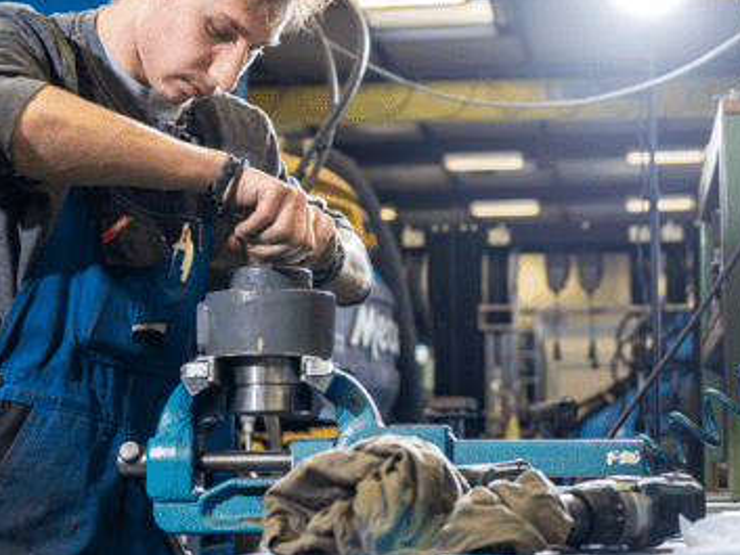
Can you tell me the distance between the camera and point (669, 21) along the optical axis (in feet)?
22.2

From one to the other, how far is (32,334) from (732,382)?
5.81ft

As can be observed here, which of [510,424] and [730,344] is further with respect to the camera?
[510,424]

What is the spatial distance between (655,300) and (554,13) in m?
4.39

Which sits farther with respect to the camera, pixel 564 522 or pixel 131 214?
pixel 131 214

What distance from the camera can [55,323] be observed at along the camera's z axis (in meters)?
1.61

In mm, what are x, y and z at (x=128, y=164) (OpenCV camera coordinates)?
(-295, -142, 1420)

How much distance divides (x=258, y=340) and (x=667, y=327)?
576cm

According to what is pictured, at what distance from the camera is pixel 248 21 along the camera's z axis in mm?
1762

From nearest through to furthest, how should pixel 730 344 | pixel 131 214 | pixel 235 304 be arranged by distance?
1. pixel 235 304
2. pixel 131 214
3. pixel 730 344

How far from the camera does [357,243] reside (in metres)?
1.86

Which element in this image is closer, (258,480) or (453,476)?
(453,476)

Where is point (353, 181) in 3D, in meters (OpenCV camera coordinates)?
(-0.06, -0.37, 4.16)

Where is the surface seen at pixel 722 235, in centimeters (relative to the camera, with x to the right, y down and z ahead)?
(95, -11, 282)

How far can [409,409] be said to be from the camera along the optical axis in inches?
170

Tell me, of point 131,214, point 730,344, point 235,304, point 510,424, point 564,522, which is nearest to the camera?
point 564,522

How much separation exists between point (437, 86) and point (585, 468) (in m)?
7.01

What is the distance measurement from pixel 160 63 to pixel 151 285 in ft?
1.14

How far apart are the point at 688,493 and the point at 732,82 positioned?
7084 millimetres

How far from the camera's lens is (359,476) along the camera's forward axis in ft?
2.78

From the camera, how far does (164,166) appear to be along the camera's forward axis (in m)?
1.43

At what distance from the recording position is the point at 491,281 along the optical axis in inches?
272

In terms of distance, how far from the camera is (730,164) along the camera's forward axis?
8.86ft
